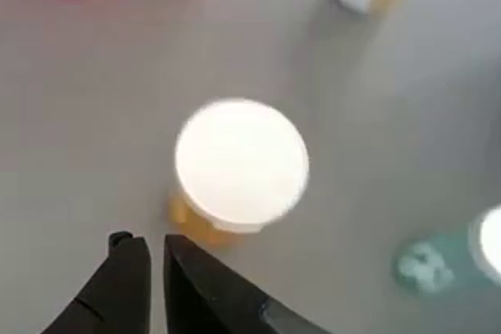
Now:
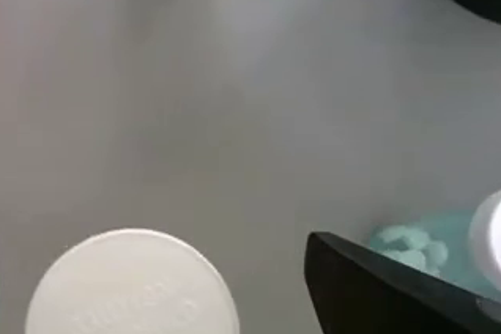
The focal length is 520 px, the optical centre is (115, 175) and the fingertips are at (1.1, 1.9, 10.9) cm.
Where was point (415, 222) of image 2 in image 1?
[431, 239]
